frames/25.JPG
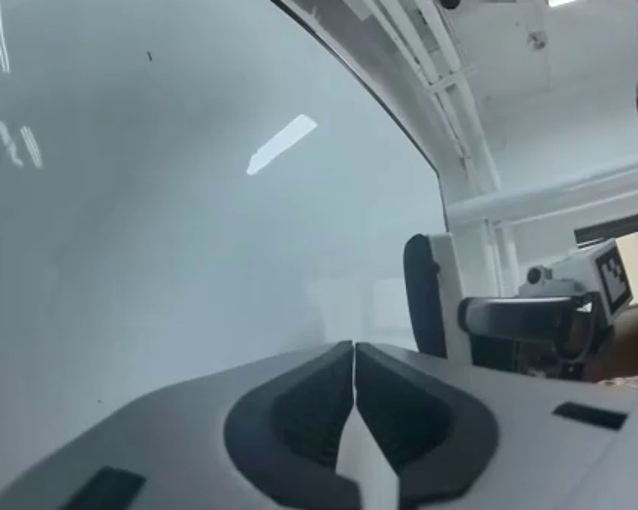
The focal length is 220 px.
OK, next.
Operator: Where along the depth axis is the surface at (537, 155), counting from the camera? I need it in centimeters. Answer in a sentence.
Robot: The surface at (537, 155) lies at roughly 149 cm from the camera.
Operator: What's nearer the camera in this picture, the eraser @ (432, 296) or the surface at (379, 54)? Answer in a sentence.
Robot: Weighing the eraser @ (432, 296) against the surface at (379, 54) for camera distance, the nearer is the eraser @ (432, 296).
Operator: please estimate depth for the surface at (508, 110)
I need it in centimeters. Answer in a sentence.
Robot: The surface at (508, 110) has a depth from the camera of 169 cm.
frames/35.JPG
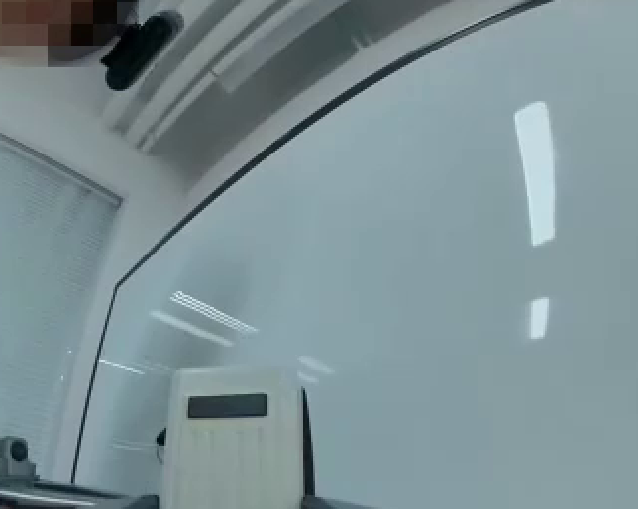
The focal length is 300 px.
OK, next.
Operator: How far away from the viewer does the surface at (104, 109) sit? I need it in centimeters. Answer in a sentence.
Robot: The range from the camera to the surface at (104, 109) is 141 cm.
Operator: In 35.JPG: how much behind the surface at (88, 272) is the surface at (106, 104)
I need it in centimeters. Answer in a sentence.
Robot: The additional distance from the camera to the surface at (106, 104), beyond the surface at (88, 272), is 46 cm.
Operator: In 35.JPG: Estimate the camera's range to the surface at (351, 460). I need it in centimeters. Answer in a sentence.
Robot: Looking through the camera, the surface at (351, 460) is about 18 cm away.
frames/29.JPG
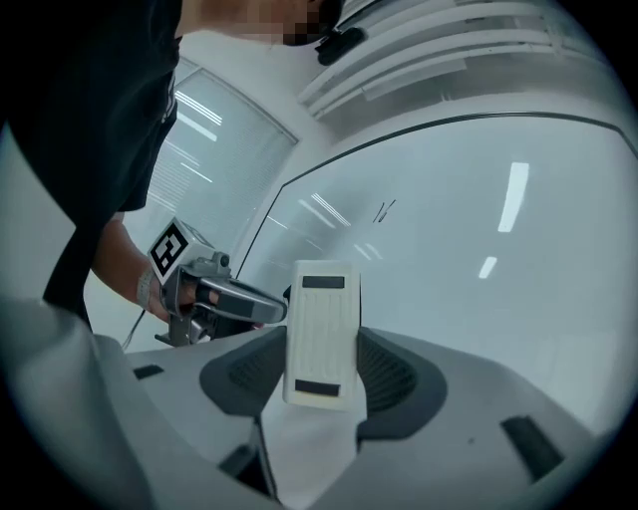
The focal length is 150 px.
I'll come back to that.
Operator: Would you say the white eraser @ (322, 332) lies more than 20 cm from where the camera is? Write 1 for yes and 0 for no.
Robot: 0
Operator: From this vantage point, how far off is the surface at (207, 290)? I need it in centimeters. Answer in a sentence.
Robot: The surface at (207, 290) is at a depth of 16 cm.
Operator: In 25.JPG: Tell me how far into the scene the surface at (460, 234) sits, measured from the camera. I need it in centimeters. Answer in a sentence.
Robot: Along the camera's viewing axis, the surface at (460, 234) is 206 cm out.
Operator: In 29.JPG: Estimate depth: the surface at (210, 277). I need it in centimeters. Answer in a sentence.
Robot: The distance from the camera to the surface at (210, 277) is 17 cm.
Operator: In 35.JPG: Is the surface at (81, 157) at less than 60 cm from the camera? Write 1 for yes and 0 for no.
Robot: 0
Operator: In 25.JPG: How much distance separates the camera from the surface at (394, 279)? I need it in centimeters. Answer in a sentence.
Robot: The depth of the surface at (394, 279) is 36 cm.
